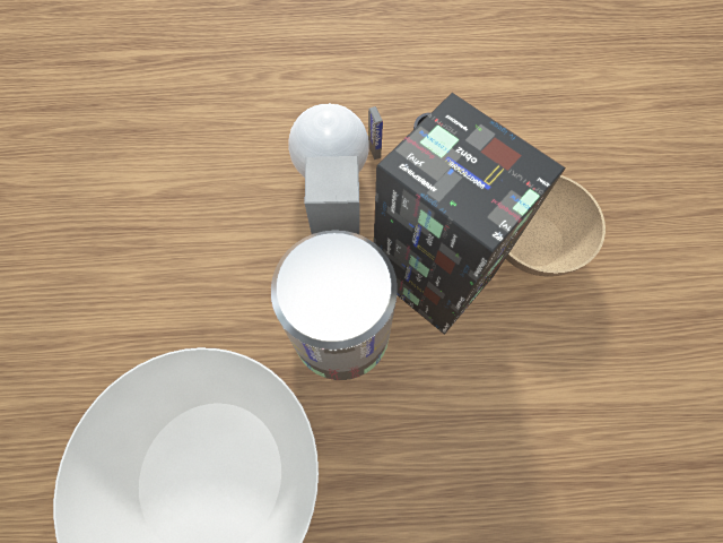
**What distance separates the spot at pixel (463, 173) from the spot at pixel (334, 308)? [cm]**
10.2 cm

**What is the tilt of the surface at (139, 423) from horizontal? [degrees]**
57°

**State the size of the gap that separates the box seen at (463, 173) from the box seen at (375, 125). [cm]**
7.4 cm

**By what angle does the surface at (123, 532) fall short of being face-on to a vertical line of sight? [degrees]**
57°

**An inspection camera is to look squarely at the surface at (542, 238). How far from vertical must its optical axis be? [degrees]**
0°

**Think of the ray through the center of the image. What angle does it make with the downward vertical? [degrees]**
22°

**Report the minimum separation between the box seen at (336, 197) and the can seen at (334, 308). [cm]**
2.1 cm

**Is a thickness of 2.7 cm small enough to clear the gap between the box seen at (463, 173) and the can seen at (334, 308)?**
no

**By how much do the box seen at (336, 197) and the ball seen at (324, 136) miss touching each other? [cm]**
2.5 cm

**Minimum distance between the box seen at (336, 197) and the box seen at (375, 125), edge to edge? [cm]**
6.7 cm

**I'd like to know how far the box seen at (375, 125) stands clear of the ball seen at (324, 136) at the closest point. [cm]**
0.6 cm

